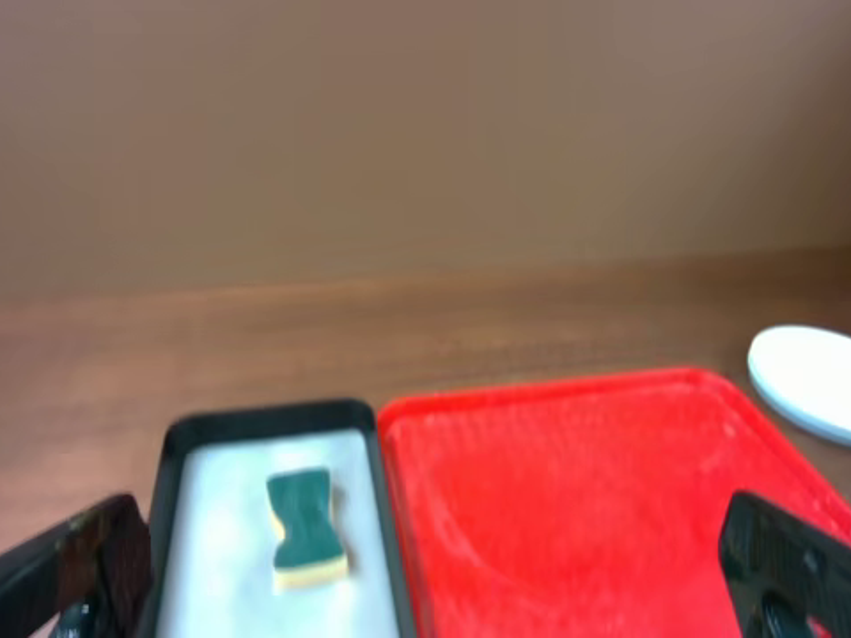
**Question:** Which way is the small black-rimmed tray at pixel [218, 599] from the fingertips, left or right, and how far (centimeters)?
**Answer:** It's 16 cm to the left.

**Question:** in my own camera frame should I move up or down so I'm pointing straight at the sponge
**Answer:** Down.

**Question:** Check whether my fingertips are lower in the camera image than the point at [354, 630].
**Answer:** No.

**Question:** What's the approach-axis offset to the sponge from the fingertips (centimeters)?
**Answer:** About 23 cm.

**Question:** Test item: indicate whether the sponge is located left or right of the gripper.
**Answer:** Going by the photo, left.

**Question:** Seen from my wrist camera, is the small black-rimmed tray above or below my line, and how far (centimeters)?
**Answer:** Nudge it 30 cm down.

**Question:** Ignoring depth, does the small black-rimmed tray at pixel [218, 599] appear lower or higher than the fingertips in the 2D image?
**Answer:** The small black-rimmed tray at pixel [218, 599] is lower in the 2D image.

